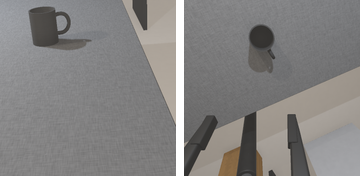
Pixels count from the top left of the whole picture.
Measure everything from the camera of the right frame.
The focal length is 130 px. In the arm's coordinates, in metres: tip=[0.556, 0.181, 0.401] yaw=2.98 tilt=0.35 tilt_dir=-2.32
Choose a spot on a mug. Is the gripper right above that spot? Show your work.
Mug: pixel (262, 38)
Going straight down, the gripper lands at: (254, 61)
Error right in the picture ≈ 0.030 m
Error up in the picture ≈ 0.074 m
Picture right, in the arm's axes = (cos(yaw), sin(yaw)) = (cos(2.98), sin(2.98)) = (-0.987, 0.161)
Picture up, in the arm's axes = (-sin(yaw), cos(yaw)) = (-0.161, -0.987)
Move = error right × picture right + error up × picture up = 0.030 × (-0.987, 0.161) + 0.074 × (-0.161, -0.987) = (-0.042, -0.068) m
New position = tip + move = (0.556, 0.181) + (-0.042, -0.068) = (0.514, 0.113) m
Length of the move = √((-0.042)² + (-0.068)²) = 0.080 m
Lined up (within 0.02 m)? 0.080 ≥ 0.02, so no
